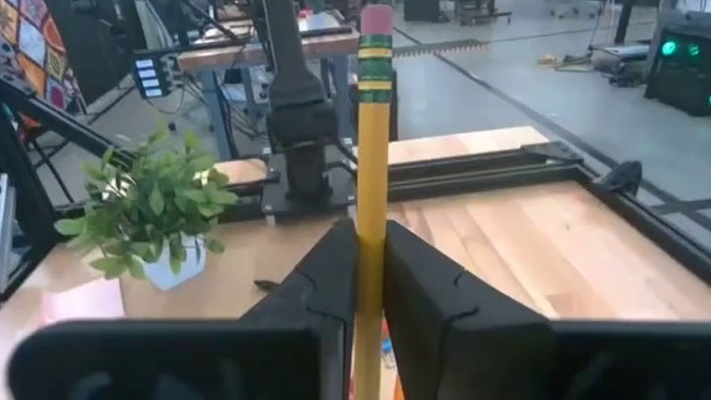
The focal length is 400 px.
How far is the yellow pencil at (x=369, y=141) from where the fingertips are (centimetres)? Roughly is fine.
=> 3
